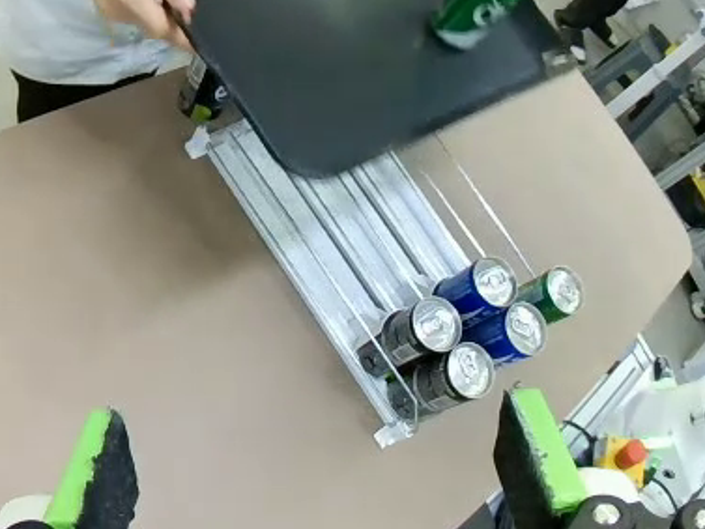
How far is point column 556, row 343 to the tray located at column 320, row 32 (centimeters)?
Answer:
49.8cm
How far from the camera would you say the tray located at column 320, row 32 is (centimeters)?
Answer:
56.8cm
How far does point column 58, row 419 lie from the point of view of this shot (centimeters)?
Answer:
54.7cm
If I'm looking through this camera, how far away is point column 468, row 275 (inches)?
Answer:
25.2in
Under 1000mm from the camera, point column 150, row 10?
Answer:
yes
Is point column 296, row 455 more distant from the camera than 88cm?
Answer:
no
